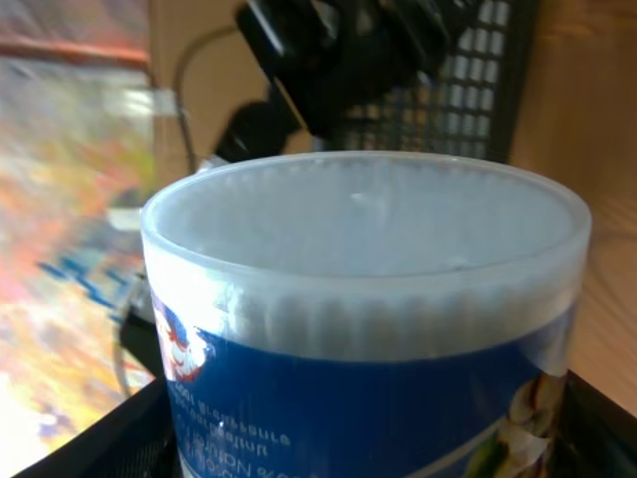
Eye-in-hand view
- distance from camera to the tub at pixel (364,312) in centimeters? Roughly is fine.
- 6 cm
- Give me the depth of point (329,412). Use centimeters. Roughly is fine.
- 7 cm
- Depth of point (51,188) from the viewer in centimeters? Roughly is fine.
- 164 cm
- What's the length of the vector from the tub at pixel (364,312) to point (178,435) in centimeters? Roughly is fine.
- 4 cm
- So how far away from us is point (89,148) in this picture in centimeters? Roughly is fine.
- 162 cm
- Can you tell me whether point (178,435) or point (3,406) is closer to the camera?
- point (178,435)
